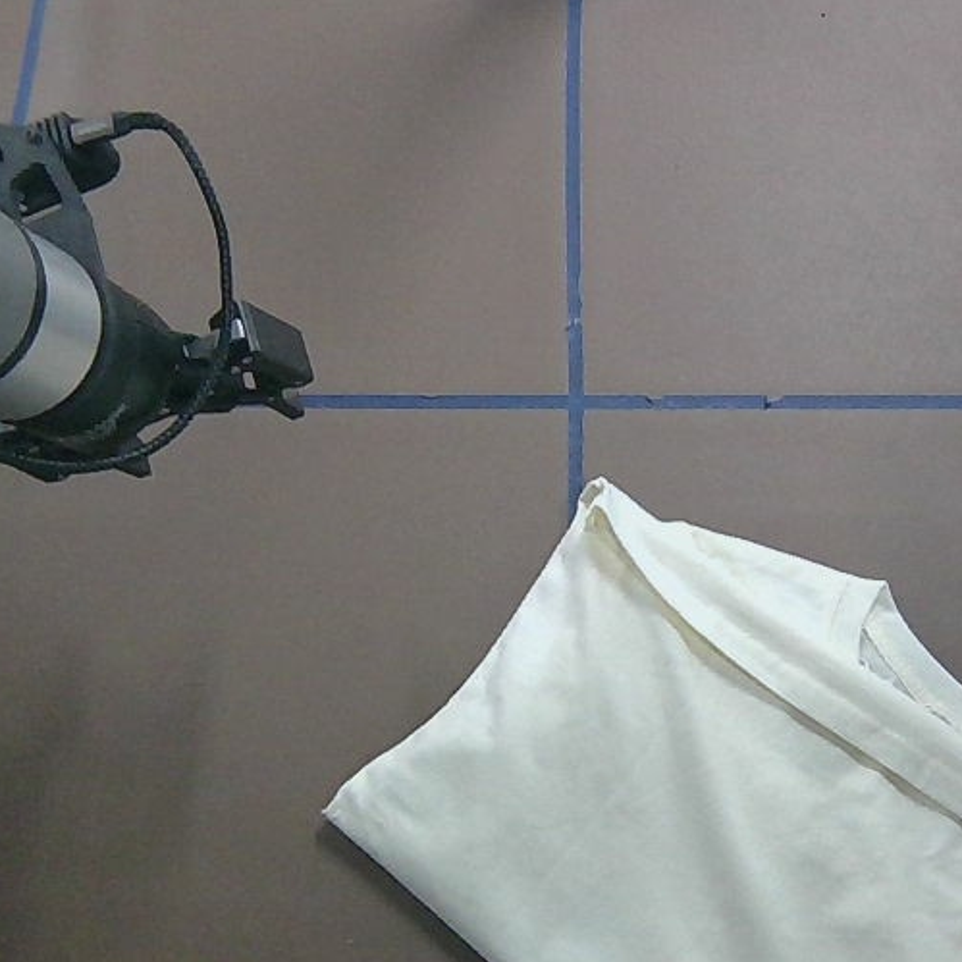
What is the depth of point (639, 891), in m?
0.775
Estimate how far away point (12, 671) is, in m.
0.826
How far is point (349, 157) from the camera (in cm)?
97.3
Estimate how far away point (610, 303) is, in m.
0.926
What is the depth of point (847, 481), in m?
0.884
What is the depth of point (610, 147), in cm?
97.4
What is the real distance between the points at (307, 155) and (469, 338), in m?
0.196
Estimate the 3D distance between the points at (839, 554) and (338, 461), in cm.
33.2
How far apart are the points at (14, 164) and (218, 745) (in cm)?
36.8
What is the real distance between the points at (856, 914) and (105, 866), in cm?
43.8
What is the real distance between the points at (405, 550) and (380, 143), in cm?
31.8
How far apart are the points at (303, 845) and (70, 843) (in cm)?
13.7
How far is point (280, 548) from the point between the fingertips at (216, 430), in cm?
14.5
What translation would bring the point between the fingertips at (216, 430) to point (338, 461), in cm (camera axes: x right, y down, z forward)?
3.4, 0.5, 16.0
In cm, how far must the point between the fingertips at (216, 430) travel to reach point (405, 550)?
16.8
